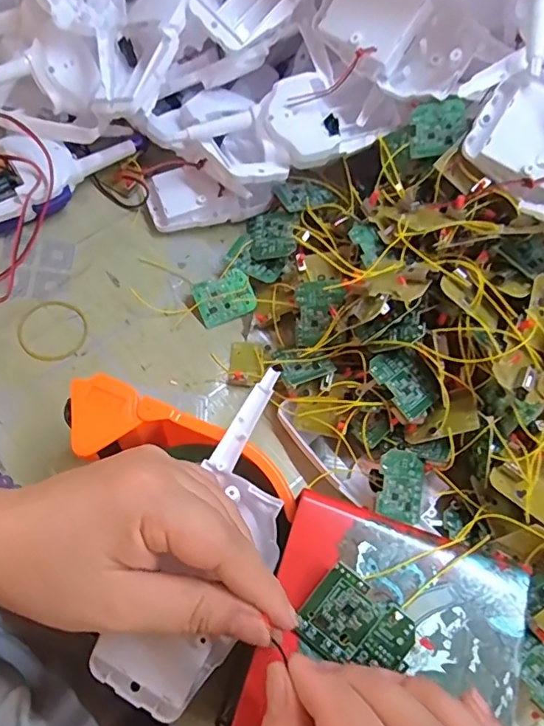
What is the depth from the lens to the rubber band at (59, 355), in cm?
36.6
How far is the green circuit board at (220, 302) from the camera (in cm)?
37.3
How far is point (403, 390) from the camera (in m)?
0.304
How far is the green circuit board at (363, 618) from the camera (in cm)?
20.8
